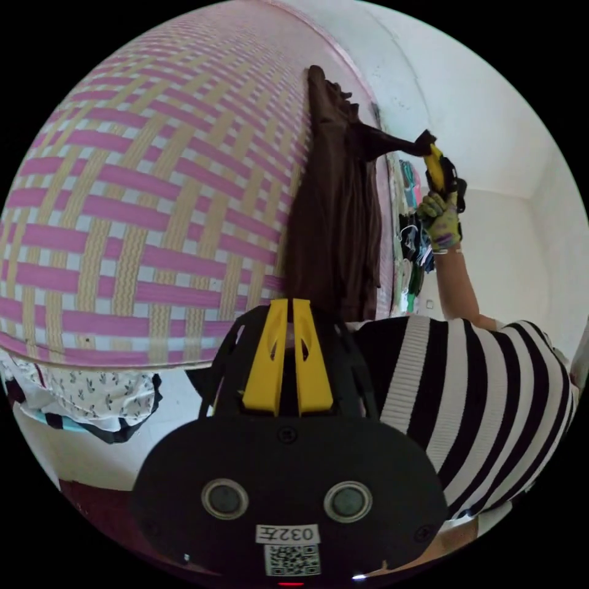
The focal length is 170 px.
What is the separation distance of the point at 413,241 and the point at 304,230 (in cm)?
110.4

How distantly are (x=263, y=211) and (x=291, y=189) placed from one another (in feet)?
0.210

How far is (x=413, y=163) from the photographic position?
1.507 metres

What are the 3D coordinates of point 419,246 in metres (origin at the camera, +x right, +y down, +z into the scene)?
(0.816, -0.361, 0.946)

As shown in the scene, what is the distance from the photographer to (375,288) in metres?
0.498

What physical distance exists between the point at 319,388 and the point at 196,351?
0.124 m

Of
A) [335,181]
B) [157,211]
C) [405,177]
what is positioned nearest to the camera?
[157,211]

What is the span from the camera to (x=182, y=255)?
4.76 inches

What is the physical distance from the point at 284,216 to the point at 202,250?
11.5cm

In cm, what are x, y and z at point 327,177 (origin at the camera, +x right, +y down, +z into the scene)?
(5.1, -20.7, 24.3)

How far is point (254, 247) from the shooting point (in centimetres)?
17.7

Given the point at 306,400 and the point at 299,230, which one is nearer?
the point at 306,400

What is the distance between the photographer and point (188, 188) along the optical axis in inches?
4.39

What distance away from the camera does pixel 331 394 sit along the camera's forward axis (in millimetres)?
66

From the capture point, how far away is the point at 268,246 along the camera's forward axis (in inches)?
7.53

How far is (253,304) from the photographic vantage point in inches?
7.27

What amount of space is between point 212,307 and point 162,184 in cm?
11.7

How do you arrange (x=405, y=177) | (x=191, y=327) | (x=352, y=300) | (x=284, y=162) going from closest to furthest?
1. (x=191, y=327)
2. (x=284, y=162)
3. (x=352, y=300)
4. (x=405, y=177)

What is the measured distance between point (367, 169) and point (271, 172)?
39.4cm

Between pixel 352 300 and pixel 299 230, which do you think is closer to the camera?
pixel 299 230

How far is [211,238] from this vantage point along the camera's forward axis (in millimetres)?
139

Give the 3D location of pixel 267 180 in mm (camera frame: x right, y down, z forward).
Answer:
(-36, -142, 175)

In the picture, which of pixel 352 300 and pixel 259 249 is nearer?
pixel 259 249
